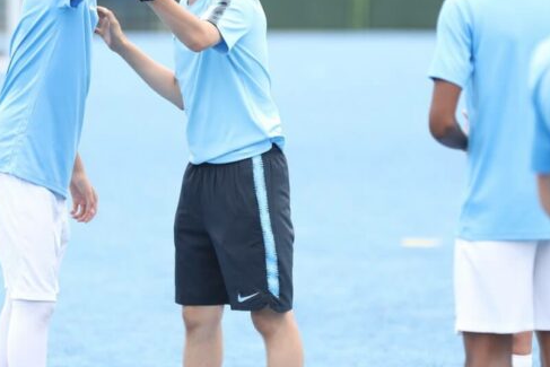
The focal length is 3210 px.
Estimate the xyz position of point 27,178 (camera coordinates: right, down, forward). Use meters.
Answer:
(-0.91, -0.02, 11.77)

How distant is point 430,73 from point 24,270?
3.11 meters

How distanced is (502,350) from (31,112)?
303cm

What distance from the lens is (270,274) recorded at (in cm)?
1186

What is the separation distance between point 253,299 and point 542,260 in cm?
267

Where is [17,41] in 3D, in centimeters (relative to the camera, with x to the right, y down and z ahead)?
(-96, -53, 1201)

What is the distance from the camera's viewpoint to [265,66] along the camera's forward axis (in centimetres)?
1217

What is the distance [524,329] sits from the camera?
9.24 metres

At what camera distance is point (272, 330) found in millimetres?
12010

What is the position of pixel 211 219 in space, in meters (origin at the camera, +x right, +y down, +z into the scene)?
(-0.24, 0.14, 12.01)

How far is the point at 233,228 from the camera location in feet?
39.1

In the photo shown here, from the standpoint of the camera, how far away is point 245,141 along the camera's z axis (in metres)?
11.9

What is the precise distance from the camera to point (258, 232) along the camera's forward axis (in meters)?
11.9

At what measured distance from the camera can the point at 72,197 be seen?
1305 cm

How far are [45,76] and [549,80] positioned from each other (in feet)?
15.2

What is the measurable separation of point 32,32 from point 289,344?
1507 mm

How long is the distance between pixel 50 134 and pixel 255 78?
0.81 m

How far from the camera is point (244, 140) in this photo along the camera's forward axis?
1194 centimetres
